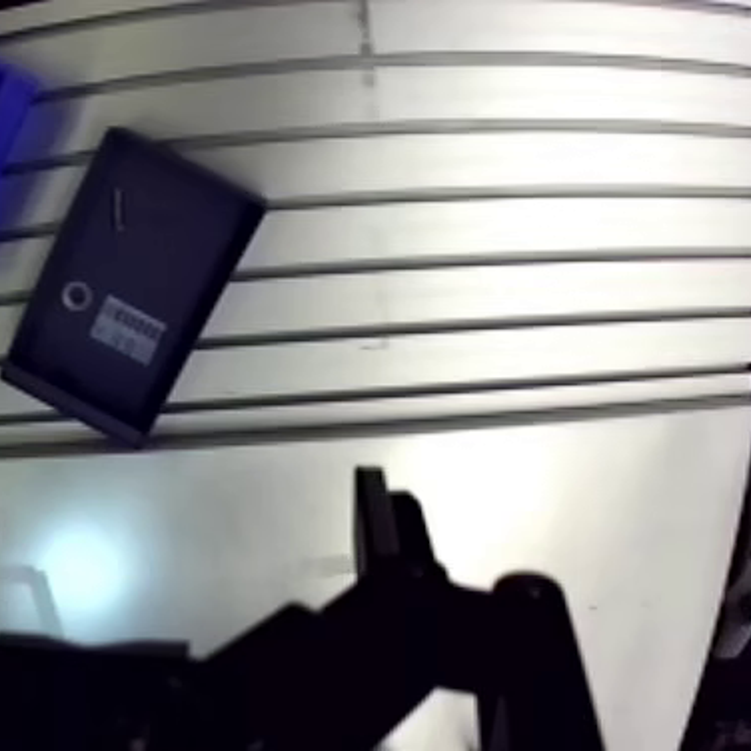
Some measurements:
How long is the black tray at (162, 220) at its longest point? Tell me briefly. Around 20.6 cm, longest side.
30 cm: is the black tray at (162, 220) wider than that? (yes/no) No
